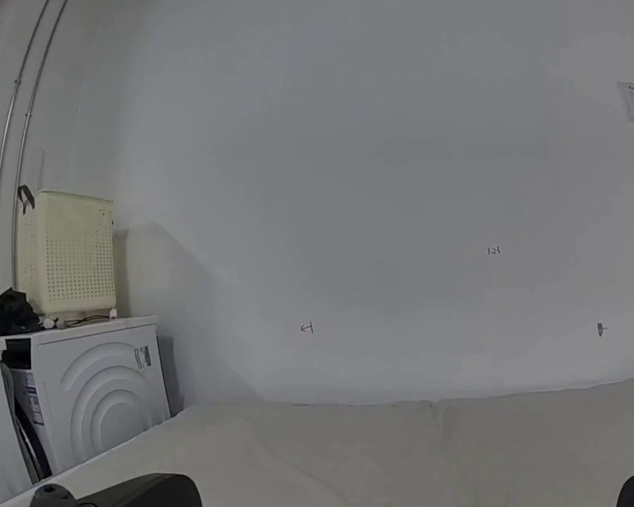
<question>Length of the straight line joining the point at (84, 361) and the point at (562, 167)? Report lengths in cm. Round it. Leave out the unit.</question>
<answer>163</answer>
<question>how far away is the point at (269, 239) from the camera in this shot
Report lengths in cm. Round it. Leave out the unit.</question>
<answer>133</answer>
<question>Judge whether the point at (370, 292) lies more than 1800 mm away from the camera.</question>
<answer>No.</answer>
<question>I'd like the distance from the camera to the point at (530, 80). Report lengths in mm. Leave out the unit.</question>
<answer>1038</answer>
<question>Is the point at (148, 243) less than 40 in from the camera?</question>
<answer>No.</answer>
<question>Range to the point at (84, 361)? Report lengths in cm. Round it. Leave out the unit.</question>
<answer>99</answer>
